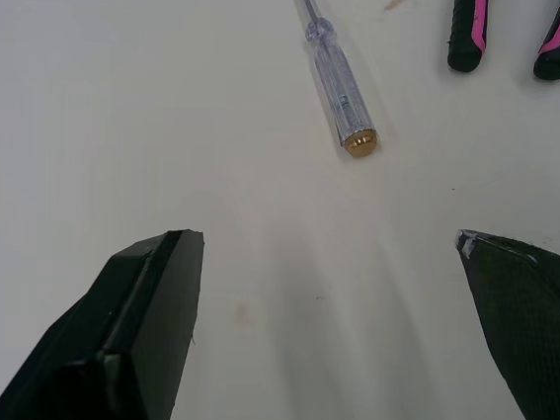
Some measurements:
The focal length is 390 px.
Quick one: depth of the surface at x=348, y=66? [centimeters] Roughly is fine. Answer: around 18 centimeters
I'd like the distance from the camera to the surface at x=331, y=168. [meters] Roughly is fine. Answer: around 0.17 meters
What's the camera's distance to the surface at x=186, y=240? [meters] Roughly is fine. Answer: around 0.09 meters
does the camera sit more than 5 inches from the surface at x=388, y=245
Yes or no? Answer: yes
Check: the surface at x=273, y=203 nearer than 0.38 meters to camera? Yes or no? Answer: yes
